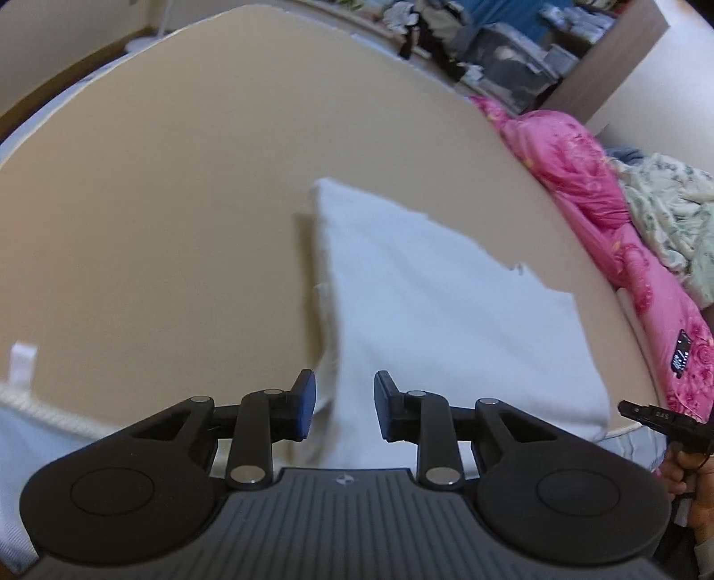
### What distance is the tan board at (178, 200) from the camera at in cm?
About 25.4 centimetres.

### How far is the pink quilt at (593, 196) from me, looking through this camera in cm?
Somewhere near 97.0 centimetres.

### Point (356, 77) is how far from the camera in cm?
It's roughly 69.2 centimetres from the lens.

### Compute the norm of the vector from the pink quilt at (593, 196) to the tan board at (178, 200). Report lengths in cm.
Straight line: 133.0 centimetres.

